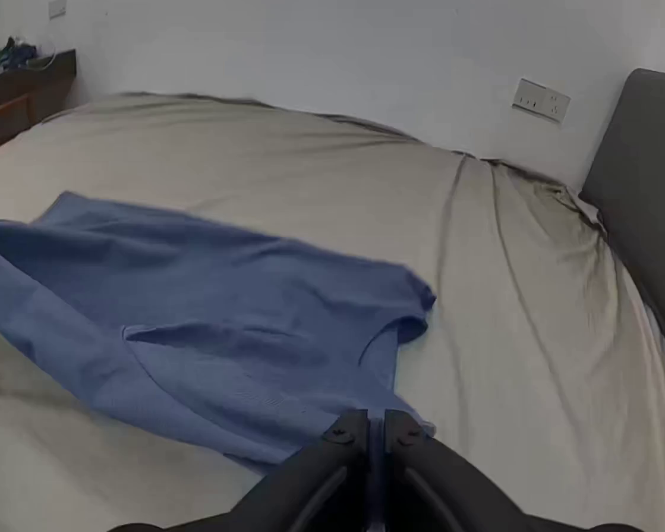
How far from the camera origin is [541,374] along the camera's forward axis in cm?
35.6

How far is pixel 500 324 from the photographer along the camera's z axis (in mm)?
421

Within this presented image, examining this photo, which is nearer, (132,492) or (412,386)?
(132,492)

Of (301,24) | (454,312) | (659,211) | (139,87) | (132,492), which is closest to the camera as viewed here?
(132,492)

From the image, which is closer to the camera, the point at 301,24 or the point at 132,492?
the point at 132,492

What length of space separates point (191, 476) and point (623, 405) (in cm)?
51.9

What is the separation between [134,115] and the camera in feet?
3.143

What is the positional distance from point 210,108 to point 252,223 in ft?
2.495

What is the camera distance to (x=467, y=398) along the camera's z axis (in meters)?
0.327

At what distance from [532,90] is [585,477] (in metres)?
1.054

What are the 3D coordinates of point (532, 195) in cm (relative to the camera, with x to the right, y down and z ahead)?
(56.5, -20.7, 84.0)

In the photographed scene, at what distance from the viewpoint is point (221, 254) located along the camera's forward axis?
42.8 cm

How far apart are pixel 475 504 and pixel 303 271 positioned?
358 millimetres

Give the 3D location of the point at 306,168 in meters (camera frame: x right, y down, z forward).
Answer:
(-0.059, -0.215, 0.729)

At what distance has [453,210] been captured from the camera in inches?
26.23

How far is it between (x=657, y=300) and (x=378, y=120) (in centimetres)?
96.4

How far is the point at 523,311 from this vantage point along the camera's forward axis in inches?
17.57

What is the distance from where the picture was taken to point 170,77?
114.6 centimetres

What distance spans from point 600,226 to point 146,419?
1.067 meters

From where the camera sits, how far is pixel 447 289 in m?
0.467

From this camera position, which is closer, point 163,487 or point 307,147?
point 163,487

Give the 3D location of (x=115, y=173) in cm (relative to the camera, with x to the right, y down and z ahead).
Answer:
(-47.5, -20.0, 62.9)

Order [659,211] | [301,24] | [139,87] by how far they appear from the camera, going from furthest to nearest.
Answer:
[139,87]
[301,24]
[659,211]
